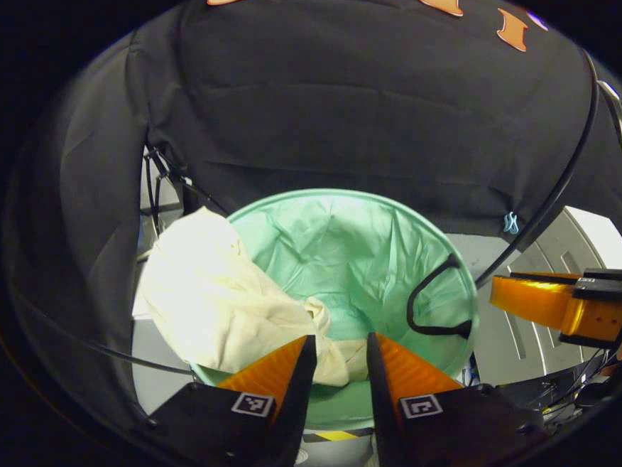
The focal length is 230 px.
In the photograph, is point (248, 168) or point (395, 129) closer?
point (395, 129)

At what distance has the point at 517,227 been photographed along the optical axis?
2.509 ft

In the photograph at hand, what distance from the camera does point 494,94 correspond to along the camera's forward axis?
382mm

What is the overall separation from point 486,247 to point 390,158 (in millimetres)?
730

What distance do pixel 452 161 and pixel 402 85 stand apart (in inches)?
13.69

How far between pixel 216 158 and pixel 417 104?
70.4 cm

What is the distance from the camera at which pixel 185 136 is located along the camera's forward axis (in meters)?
0.659

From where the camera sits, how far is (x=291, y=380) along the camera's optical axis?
9.1 centimetres

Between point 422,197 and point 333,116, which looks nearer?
point 333,116

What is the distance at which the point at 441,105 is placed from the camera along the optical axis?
19.09 inches

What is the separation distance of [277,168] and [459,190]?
2.270ft

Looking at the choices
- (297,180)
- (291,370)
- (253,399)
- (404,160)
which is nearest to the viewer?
(253,399)

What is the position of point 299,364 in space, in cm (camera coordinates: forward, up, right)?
(10.8, -8.2, -0.9)

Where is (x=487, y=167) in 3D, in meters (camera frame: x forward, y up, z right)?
(0.611, 0.286, 0.630)

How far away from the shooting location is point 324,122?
61.5 centimetres

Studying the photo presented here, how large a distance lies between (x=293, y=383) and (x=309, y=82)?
709 mm

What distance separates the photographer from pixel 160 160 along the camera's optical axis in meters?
0.655

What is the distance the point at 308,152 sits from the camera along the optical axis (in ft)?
2.327

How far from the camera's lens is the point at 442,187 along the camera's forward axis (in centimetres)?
73.1

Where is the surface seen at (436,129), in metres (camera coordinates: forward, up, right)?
(0.554, 0.375, 0.372)

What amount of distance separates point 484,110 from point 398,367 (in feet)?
2.571

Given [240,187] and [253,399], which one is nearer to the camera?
[253,399]

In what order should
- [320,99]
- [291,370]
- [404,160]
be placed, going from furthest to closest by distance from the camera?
[404,160] → [320,99] → [291,370]
